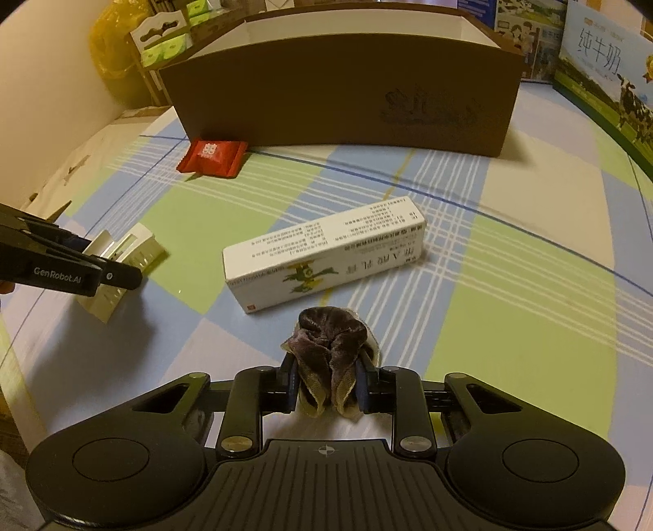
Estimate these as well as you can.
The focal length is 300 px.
Query: distance from camera to pixel 412,149 (inches)?
Result: 10.8
Query: Depth comparison between pixel 492,85 and pixel 534,80: which is farther?
Result: pixel 534,80
Query: Tell me: pixel 139,305 or pixel 454,157, which is nearer the camera?
Result: pixel 139,305
Query: Camera distance of pixel 267,298 (inches)?
Result: 7.5
Query: What's the length of the vector from pixel 139,305 to pixel 258,324 (inches)?
Result: 4.3
Query: How far from the camera would you say pixel 258,324 is (inches)?
Result: 7.7
Query: Quick check: how far is pixel 454,157 from pixel 267,298 (inches)?
Result: 8.8
